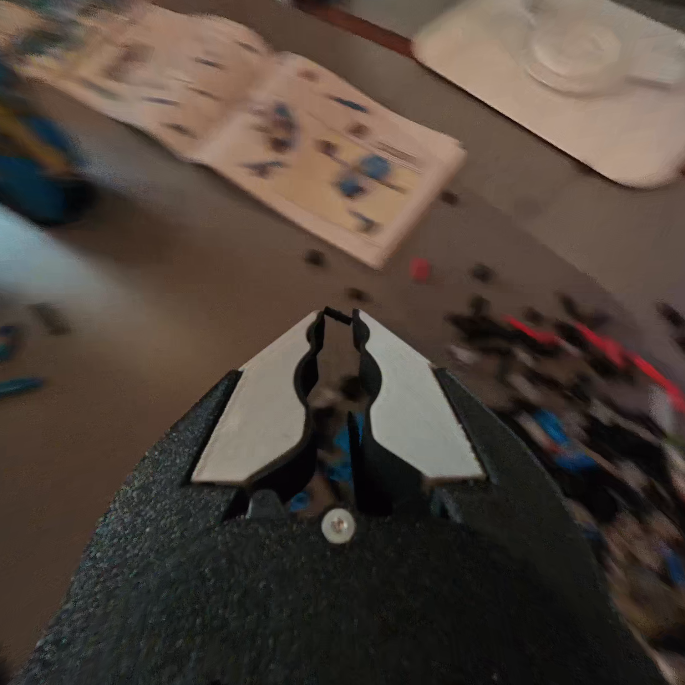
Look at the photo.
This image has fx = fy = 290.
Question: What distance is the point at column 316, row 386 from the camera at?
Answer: 18.3cm

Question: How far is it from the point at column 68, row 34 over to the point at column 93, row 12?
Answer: 3.8cm

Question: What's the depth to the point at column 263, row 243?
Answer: 21.4cm

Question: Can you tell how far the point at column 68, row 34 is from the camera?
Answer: 29.6cm

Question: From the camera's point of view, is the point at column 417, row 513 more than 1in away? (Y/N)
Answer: Y

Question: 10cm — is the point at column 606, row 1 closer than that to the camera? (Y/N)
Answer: N

